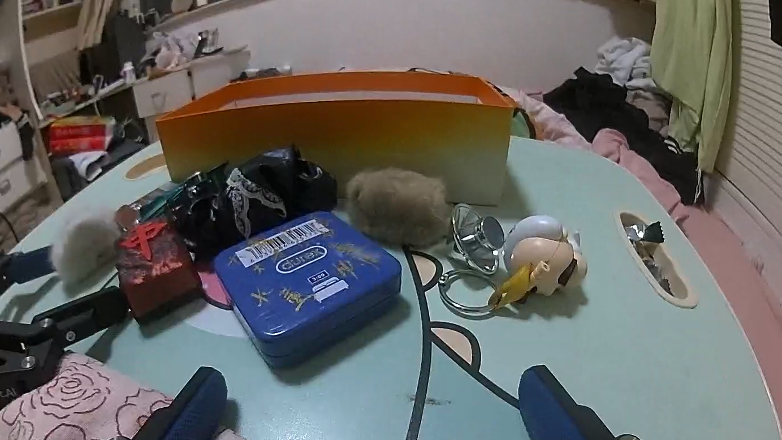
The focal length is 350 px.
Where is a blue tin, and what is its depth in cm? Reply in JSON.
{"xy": [311, 276], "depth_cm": 13.5}
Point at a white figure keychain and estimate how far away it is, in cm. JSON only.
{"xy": [540, 259], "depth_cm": 13.9}
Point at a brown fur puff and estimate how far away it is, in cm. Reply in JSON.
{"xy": [399, 211], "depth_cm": 17.3}
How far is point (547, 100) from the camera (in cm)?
101.3
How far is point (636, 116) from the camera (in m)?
0.80
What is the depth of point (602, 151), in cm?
62.0
